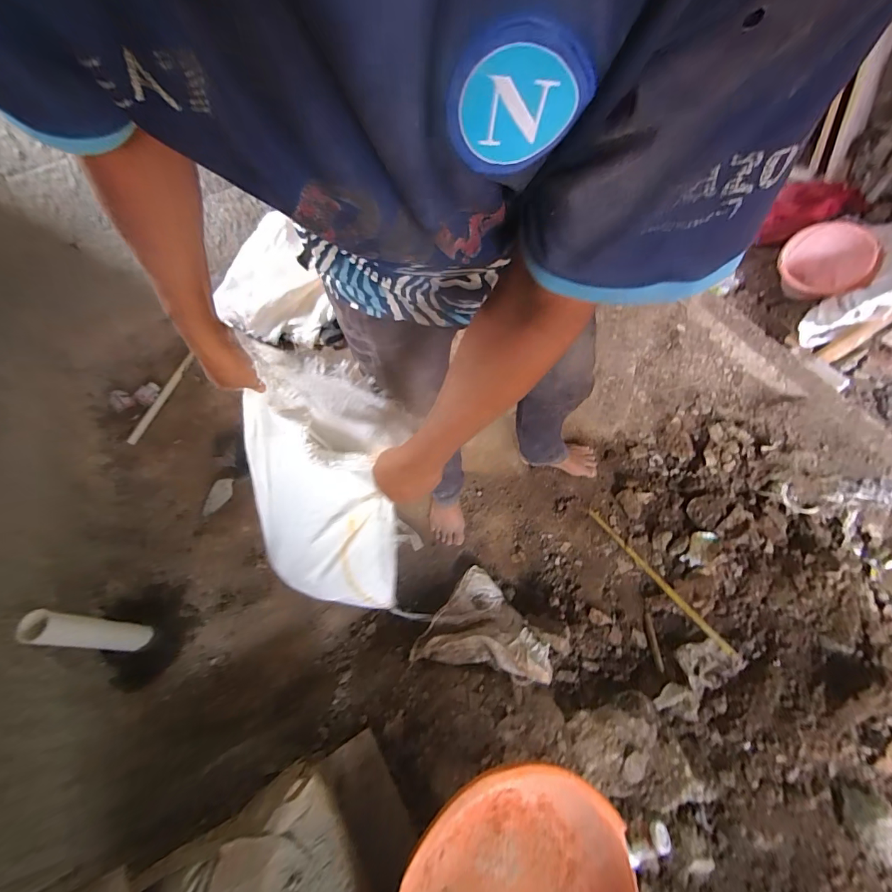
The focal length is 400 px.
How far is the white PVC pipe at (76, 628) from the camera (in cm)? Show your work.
Edge pixels: (17, 625), (154, 636)
Physical span ≈ 29.6 cm
Span in the image = √((154 - 17)² + (636 - 625)²) = 137 px
Depth = focal length · physical span / span in the image = 400 · 29.6 / 137 = 86.4 cm
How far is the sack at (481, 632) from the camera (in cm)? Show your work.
Edge pixels: (411, 648), (553, 674)
Physical span ≈ 34.2 cm
Span in the image = √((553 - 411)² + (674 - 648)²) = 144 px
Depth = focal length · physical span / span in the image = 400 · 34.2 / 144 = 95.0 cm
